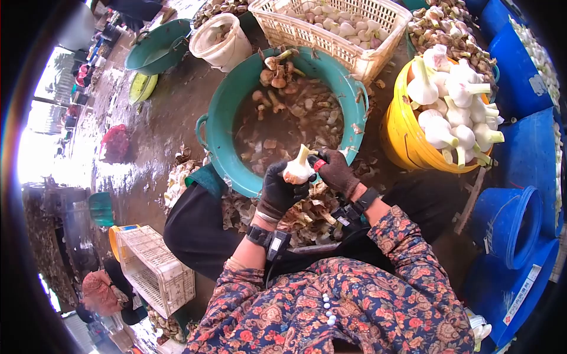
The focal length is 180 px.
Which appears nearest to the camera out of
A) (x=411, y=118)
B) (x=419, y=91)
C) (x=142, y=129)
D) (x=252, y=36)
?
(x=419, y=91)

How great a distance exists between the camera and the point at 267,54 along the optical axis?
1.784 ft

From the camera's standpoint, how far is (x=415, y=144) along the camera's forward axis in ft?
1.095

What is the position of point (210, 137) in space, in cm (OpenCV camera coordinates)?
(-32.4, -15.2, 60.0)

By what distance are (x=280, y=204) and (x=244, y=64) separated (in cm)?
53.3

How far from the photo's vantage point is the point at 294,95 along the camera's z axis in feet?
2.085

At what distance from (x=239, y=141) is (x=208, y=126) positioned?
0.458 feet

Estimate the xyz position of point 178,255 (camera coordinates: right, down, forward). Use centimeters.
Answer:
(-31.7, 20.0, 37.3)

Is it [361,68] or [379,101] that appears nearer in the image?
[361,68]

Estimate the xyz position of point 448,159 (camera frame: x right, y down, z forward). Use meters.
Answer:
(0.295, -0.038, 0.266)

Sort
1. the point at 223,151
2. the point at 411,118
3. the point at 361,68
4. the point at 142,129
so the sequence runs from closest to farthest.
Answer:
1. the point at 411,118
2. the point at 361,68
3. the point at 223,151
4. the point at 142,129

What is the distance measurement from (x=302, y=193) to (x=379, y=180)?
41.5 centimetres

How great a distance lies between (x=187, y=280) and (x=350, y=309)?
3.372ft

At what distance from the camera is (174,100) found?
2.845ft

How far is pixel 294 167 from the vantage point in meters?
0.360

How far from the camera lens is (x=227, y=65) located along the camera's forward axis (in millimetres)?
685

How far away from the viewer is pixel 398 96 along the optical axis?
1.084 feet

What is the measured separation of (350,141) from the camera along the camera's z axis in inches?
21.15

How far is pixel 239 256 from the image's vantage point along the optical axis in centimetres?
34.7

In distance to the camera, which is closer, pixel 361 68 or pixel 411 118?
pixel 411 118

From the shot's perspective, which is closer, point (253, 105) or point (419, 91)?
point (419, 91)

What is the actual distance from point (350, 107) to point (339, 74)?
0.395 feet

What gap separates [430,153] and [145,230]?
4.841ft
